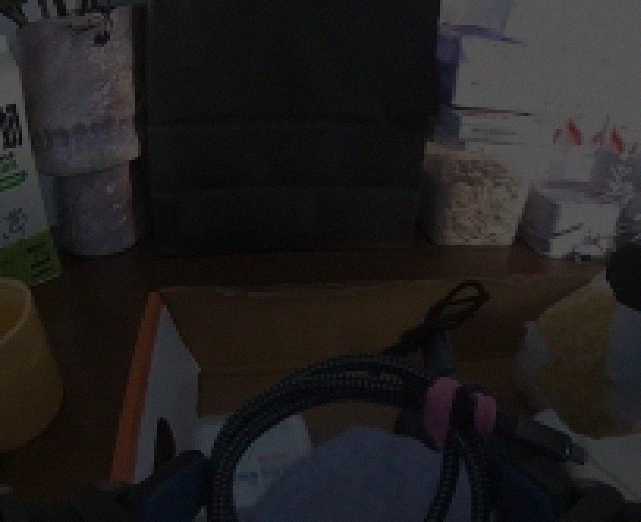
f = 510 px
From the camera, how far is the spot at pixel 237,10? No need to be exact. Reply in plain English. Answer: The camera depth at the spot at pixel 237,10 is 40 cm.
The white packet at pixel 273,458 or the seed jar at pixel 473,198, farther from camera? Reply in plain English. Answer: Seen from the camera, of the white packet at pixel 273,458 and the seed jar at pixel 473,198 the further one is the seed jar.
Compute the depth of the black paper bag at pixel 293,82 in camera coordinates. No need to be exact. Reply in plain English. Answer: In camera coordinates, the black paper bag at pixel 293,82 has a depth of 43 cm.
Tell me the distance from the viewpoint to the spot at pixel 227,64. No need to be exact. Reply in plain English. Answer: The spot at pixel 227,64 lies at roughly 42 cm from the camera.
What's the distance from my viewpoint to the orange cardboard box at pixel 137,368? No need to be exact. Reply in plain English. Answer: The camera is separated from the orange cardboard box at pixel 137,368 by 24 cm.
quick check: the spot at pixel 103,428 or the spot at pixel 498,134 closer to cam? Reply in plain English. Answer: Of the spot at pixel 103,428 and the spot at pixel 498,134, the camera is closer to the spot at pixel 103,428.
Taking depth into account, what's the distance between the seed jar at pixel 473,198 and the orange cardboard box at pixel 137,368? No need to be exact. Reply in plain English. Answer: Taking depth into account, the seed jar at pixel 473,198 and the orange cardboard box at pixel 137,368 are 37 cm apart.
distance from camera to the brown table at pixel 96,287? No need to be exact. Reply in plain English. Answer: The camera is separated from the brown table at pixel 96,287 by 44 cm.
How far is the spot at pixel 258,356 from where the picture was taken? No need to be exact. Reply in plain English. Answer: From where the picture was taken, the spot at pixel 258,356 is about 33 cm away.
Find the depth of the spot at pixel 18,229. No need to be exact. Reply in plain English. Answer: The spot at pixel 18,229 sits 40 cm from the camera.
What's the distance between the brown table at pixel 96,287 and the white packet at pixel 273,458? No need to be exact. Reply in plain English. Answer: From the brown table at pixel 96,287 to the white packet at pixel 273,458 it is 29 cm.
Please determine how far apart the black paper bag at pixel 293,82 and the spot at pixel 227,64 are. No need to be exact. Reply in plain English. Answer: The distance of the black paper bag at pixel 293,82 from the spot at pixel 227,64 is about 6 cm.
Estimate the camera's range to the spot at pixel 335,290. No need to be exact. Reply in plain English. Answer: The z-distance from the camera to the spot at pixel 335,290 is 32 cm.
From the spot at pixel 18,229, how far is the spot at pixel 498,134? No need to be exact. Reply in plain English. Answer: A string stretched from the spot at pixel 18,229 to the spot at pixel 498,134 would measure 43 cm.
